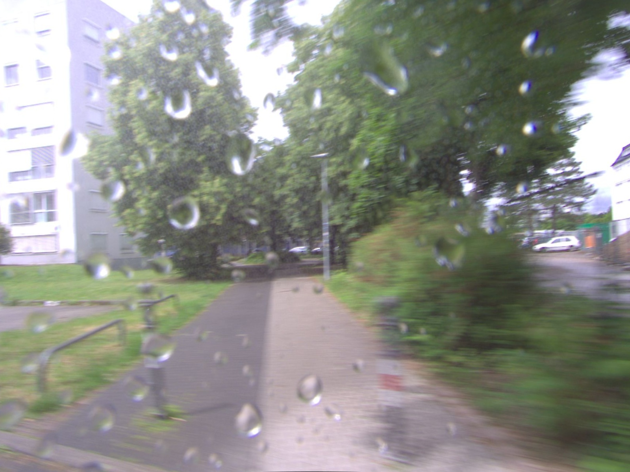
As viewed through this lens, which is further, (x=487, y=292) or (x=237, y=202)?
(x=237, y=202)

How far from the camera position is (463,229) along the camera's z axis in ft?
17.9

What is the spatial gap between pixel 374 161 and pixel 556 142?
324 inches

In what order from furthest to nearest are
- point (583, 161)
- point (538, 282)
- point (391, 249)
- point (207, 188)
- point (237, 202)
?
point (237, 202), point (207, 188), point (391, 249), point (538, 282), point (583, 161)

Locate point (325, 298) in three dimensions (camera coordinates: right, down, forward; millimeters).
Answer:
(276, 1588, 10168)

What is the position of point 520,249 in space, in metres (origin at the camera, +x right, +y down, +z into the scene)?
(2.48, 0.16, 4.69)

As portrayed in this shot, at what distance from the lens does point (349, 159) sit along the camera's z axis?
14967 millimetres

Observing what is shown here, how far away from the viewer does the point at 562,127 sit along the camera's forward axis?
2649mm

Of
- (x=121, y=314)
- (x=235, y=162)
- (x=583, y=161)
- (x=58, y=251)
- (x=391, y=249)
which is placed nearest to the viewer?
(x=583, y=161)

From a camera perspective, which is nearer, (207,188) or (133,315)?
(133,315)

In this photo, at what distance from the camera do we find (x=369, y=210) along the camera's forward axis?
469 inches

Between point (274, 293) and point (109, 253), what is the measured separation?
934 inches

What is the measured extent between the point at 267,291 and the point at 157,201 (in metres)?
6.45

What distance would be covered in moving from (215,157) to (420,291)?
16514mm

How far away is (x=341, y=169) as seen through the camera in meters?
14.9

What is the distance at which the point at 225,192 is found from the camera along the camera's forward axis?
50.0 ft

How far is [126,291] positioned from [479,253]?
446 inches

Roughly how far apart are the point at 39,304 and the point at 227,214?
7592 mm

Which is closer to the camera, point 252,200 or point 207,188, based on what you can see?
point 207,188

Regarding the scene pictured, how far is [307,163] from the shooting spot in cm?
1703

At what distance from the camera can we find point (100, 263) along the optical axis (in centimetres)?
2895

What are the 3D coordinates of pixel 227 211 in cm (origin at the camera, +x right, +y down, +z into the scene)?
(-379, -103, 1680)

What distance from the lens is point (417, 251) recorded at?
17.6ft
